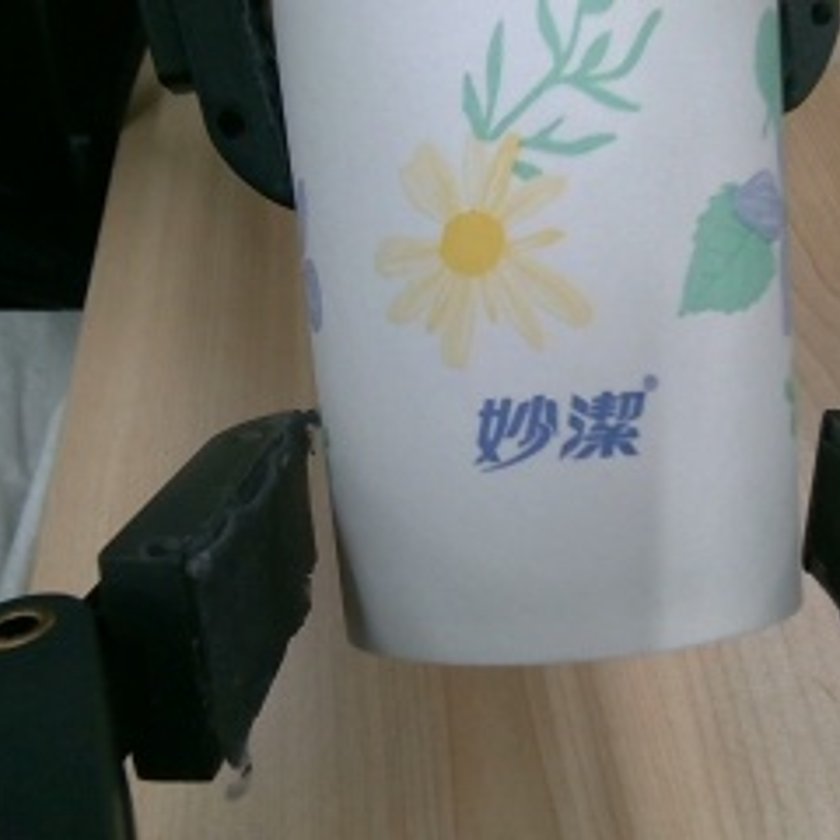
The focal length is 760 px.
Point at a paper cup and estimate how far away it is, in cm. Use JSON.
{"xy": [533, 141], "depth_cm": 7.4}
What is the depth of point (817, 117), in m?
0.286
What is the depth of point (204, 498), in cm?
7.4
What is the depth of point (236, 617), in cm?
7.2
